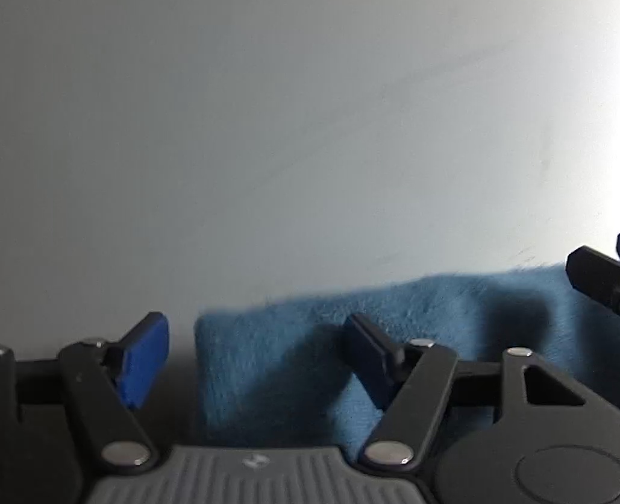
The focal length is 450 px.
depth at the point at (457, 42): 0.216 meters.
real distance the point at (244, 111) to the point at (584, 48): 0.227 meters.
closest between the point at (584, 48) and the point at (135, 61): The point at (135, 61).
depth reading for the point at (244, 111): 0.212 meters.
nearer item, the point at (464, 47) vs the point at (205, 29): The point at (205, 29).
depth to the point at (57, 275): 0.237 meters.
